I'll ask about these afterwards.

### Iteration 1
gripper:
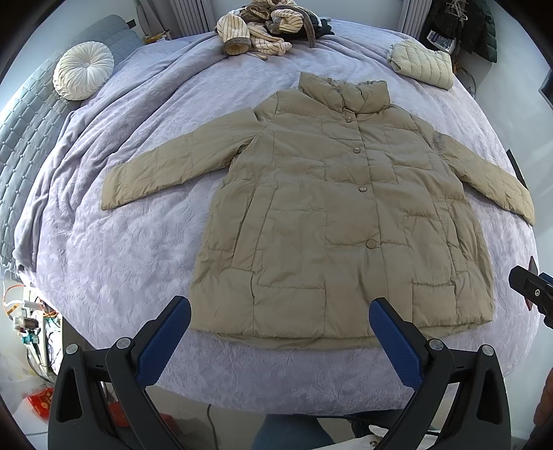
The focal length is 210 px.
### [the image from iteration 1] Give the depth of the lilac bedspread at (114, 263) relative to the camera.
359 mm

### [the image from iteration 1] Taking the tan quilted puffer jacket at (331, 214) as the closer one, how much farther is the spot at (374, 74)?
186 mm


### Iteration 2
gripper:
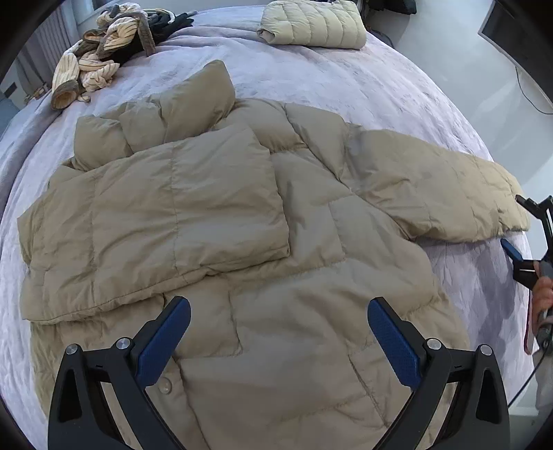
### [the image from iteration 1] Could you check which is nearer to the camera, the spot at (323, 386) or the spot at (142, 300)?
The spot at (323, 386)

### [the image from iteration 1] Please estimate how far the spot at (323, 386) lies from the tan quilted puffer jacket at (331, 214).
267 mm

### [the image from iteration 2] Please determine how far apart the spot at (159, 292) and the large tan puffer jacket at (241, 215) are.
95 mm

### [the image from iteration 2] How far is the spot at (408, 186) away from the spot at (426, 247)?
78 mm

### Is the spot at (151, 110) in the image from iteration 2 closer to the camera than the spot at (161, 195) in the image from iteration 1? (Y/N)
Y

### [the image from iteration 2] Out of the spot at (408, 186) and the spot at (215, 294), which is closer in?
The spot at (215, 294)

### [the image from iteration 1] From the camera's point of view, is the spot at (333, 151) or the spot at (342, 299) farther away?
The spot at (333, 151)

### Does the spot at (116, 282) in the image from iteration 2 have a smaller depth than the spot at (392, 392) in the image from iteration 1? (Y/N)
Y

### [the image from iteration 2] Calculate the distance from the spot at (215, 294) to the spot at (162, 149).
143 mm

